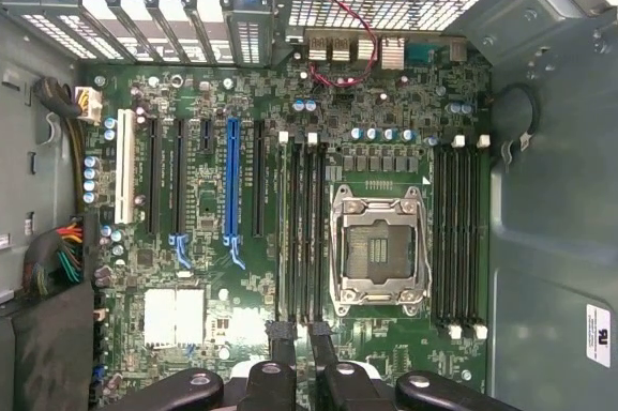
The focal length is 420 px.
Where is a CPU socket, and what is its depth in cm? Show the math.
Pixel: (378, 243)
Opposite edges: (380, 198), (380, 304)
Span in the image = 304 - 198 = 106 px
True span ≈ 8.3 cm
Distance = focal length * true span / span in the image = 420 * 8.3 / 106 = 32.9 cm
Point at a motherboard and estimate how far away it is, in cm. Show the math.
Pixel: (259, 197)
Opposite edges: (100, 242), (486, 236)
Span in the image = sqrt((486 - 100)^2 + (242 - 236)^2) = 386 px
True span ≈ 30.3 cm
Distance = focal length * true span / span in the image = 420 * 30.3 / 386 = 33.0 cm
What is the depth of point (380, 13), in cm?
27.5
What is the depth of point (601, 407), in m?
0.228
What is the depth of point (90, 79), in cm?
33.1
